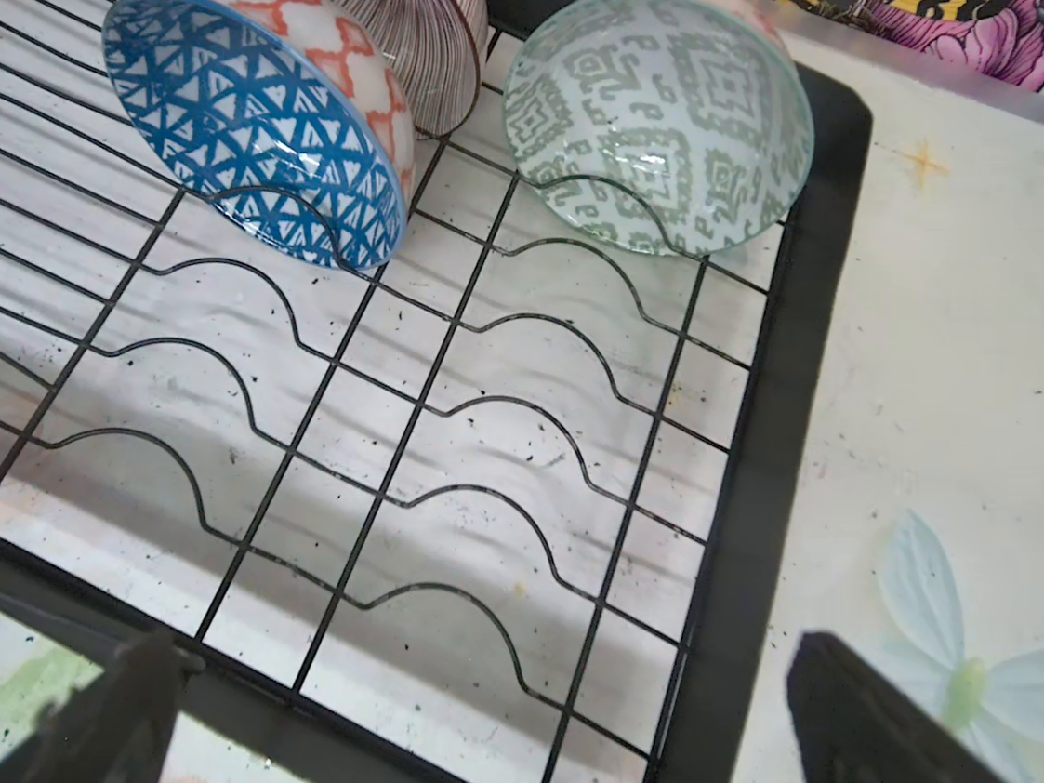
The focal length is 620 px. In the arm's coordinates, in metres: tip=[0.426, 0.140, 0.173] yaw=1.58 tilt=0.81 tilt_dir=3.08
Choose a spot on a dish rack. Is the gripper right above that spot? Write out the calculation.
Dish rack: pixel (432, 486)
Where the gripper would land: (447, 598)
Offset right in the image ≈ -0.007 m
Offset up in the image ≈ 0.039 m
Image right, in the arm's axes = (cos(yaw), sin(yaw)) = (cos(1.58), sin(1.58)) = (-0.009, 1.000)
Image up, in the arm's axes = (-sin(yaw), cos(yaw)) = (-1.000, -0.009)
Move = offset right × image right + offset up × image up = -0.007 × (-0.009, 1.000) + 0.039 × (-1.000, -0.009) = (-0.039, -0.007) m
New position = tip + move = (0.426, 0.140) + (-0.039, -0.007) = (0.387, 0.133) m
Distance to move = √((-0.039)² + (-0.007)²) = 0.040 m
Lined up (within 0.02 m)? 0.040 ≥ 0.02, so no
